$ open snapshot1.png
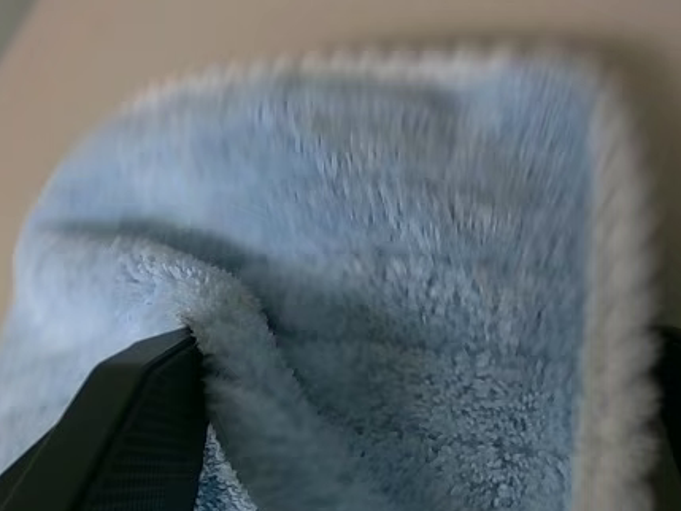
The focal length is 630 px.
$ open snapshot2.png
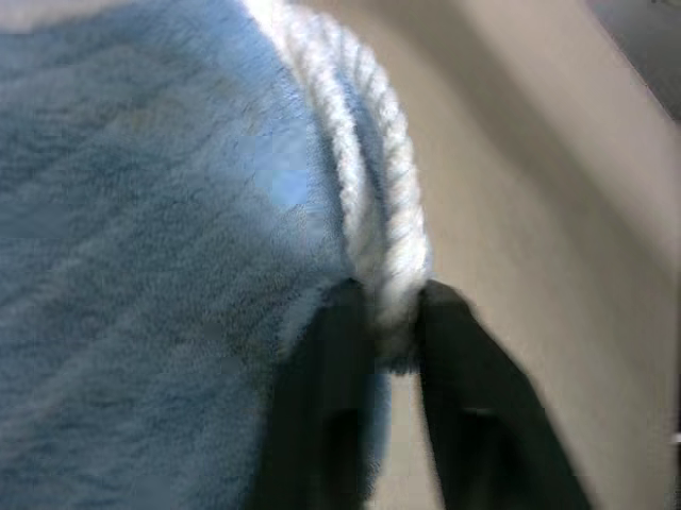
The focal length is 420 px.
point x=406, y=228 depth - 0.089 metres
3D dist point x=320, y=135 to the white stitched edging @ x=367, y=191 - 0.021 metres
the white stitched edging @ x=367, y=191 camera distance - 0.096 metres
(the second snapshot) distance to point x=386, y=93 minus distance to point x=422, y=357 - 0.030 metres
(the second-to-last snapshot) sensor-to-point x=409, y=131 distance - 0.101 metres
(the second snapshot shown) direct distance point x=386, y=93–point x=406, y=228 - 0.041 metres
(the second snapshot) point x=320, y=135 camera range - 0.106 metres
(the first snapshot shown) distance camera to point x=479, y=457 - 0.085 metres
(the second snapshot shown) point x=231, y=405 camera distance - 0.080 metres
